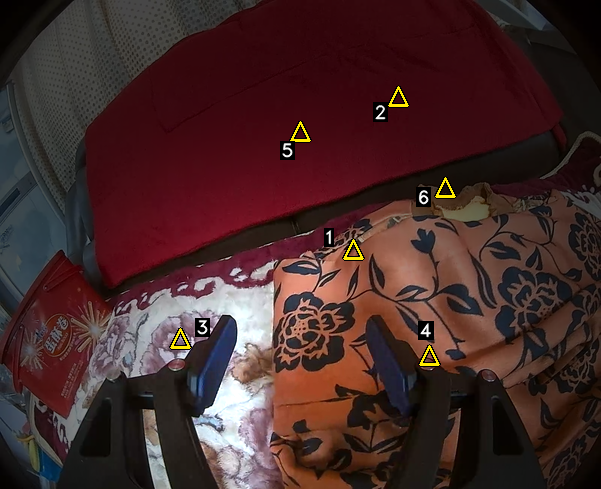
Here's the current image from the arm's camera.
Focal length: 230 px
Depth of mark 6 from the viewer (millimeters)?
301 mm, roughly.

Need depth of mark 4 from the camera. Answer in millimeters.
It's roughly 117 mm from the lens.

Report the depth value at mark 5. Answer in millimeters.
Somewhere near 331 mm.

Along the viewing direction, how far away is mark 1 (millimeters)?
It's about 232 mm away.

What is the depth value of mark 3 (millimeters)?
It's roughly 257 mm from the lens.

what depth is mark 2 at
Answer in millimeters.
Close to 276 mm.

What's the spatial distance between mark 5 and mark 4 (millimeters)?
~347 mm

